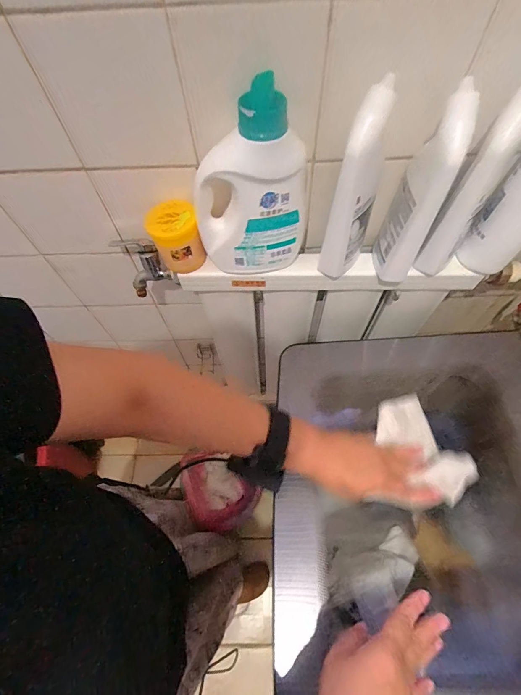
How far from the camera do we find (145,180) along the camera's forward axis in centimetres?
48.8

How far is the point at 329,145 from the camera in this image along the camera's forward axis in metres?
0.427

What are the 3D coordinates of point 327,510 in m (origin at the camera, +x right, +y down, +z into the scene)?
(0.146, 0.353, 0.718)

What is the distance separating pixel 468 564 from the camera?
0.666 m

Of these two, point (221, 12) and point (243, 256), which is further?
point (243, 256)

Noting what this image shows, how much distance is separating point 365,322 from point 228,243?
339 mm

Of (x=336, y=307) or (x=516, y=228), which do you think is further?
(x=336, y=307)

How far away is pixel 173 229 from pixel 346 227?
9.30 inches

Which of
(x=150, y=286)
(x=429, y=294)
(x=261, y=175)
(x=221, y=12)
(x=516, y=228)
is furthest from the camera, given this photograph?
(x=150, y=286)

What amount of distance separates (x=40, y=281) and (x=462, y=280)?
2.594 feet

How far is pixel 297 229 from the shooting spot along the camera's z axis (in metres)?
0.476

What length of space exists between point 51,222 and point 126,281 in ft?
0.565

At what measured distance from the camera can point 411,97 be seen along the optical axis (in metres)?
0.376

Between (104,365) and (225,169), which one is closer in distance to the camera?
(104,365)

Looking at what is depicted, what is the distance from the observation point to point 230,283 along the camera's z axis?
1.820ft

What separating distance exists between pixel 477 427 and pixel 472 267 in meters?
0.421

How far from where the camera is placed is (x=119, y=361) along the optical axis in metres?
0.327

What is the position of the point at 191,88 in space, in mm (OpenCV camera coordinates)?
(-79, -295, 378)

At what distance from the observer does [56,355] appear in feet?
0.978

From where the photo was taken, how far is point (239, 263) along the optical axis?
504 mm

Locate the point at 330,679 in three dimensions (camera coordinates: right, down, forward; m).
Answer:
(0.060, 0.283, 0.283)

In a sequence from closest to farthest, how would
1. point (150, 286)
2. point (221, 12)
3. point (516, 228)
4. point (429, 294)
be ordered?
point (221, 12), point (516, 228), point (429, 294), point (150, 286)

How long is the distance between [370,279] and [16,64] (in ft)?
1.780
